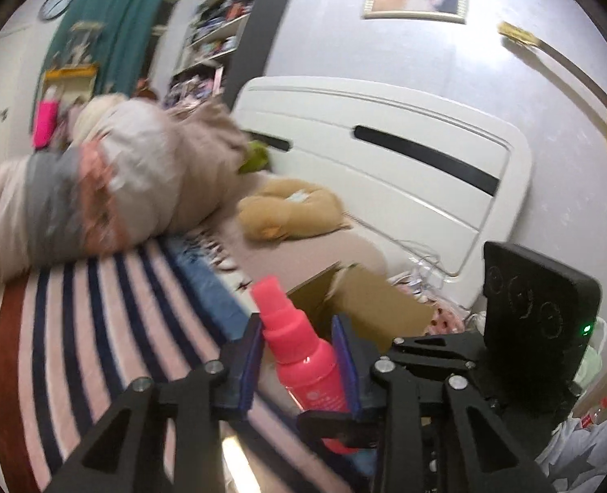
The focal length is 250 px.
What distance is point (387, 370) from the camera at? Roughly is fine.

7 centimetres

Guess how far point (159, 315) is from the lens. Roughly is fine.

39 centimetres

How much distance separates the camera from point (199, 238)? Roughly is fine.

66 centimetres

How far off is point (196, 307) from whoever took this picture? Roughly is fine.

44 centimetres

